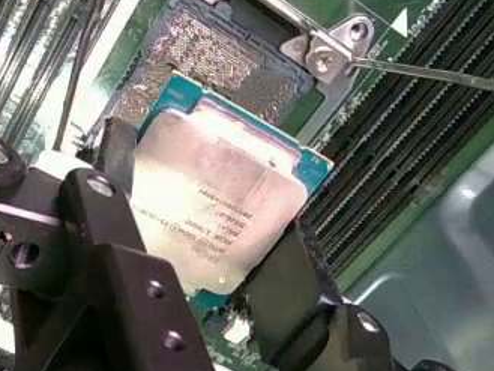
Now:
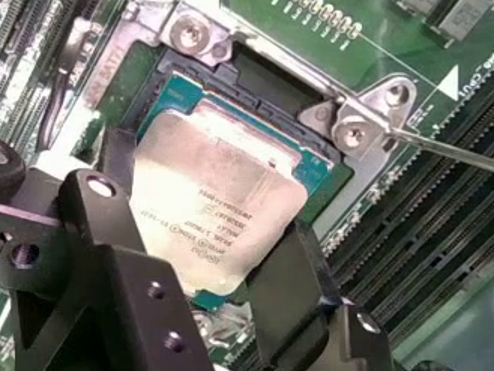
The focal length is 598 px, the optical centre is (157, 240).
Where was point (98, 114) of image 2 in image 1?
[118, 45]
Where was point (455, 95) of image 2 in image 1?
[405, 32]
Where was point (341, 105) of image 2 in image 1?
[313, 37]
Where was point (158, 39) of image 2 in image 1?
out of view
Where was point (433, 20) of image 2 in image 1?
out of view
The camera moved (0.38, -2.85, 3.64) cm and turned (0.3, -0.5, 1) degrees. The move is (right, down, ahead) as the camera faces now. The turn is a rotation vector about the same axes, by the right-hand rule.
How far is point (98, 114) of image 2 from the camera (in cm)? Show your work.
Same point in image 1: (118, 45)
Lens distortion: small
Corrected for the turn = (118, 45) rotated by (-0.3, 0.5, -1) degrees = (120, 49)
Parallax in y = 49 − 114 = -65 px
Pixels from centre = 49 − 240 = -191 px
Depth = (focal length × move down − pixels from centre × move ahead) / parallax = (598 × (-2.85) − (-191) × 3.64) / (-65) = (-1704.3 − (-695.24)) / (-65) = -1009.06 / (-65) = 15.5 cm
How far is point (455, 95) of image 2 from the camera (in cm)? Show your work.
Same point in image 1: (405, 32)
Lens distortion: small
Corrected for the turn = (405, 32) rotated by (-0.3, 0.5, -1) degrees = (407, 30)
Parallax in y = 30 − 95 = -65 px
Pixels from centre = 30 − 240 = -210 px
Depth = (focal length × move down − pixels from centre × move ahead) / parallax = (598 × (-2.85) − (-210) × 3.64) / (-65) = (-1704.3 − (-764.4)) / (-65) = -939.9 / (-65) = 14.5 cm
